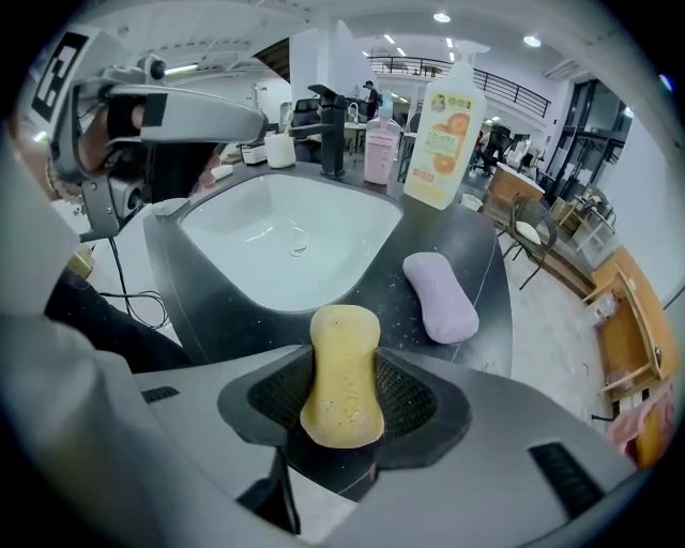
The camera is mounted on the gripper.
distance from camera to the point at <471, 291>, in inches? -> The depth is 6.3 in.
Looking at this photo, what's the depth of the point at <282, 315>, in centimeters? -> The point at <282, 315> sits about 14.0 cm away.
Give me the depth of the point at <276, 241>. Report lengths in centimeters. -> It's 40.0 cm away.
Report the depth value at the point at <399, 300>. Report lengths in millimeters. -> It's 154 mm away.
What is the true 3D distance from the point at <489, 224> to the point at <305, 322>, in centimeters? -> Looks like 38.7 cm.
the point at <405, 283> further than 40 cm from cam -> no
